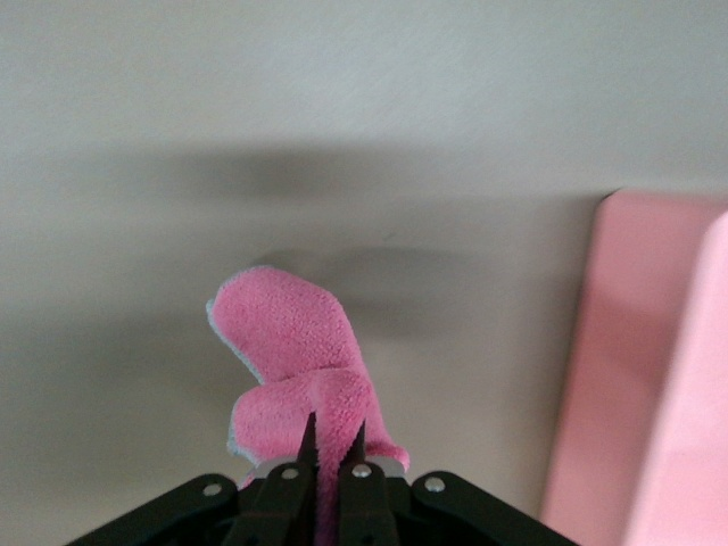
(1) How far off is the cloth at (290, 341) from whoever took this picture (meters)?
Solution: It's 0.171 meters away.
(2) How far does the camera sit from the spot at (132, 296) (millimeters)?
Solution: Roughly 279 millimeters.
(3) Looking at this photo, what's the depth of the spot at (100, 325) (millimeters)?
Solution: Approximately 285 millimeters.
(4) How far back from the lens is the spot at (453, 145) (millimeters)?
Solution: Approximately 258 millimeters.
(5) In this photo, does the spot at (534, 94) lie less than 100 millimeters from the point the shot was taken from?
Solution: no
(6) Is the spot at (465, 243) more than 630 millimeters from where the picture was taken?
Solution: no
